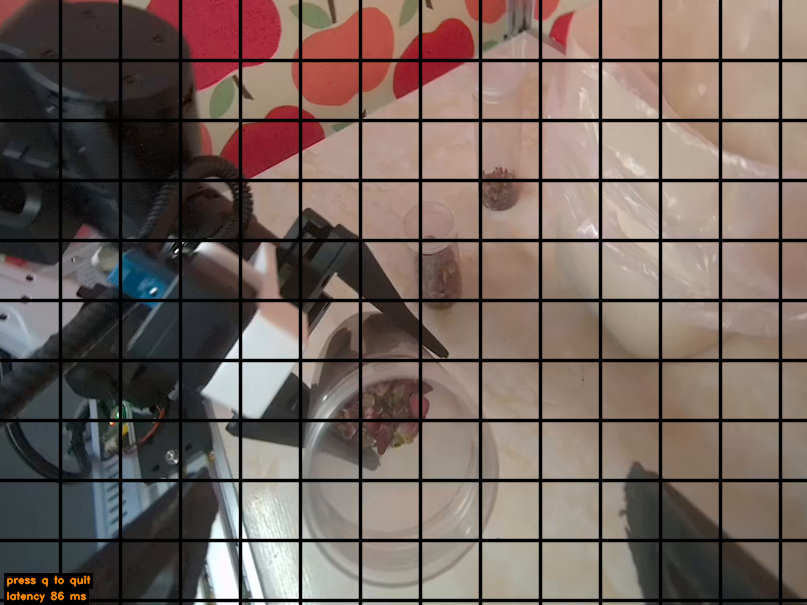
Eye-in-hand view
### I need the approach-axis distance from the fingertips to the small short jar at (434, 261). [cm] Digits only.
32.8

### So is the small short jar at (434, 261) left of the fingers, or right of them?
right

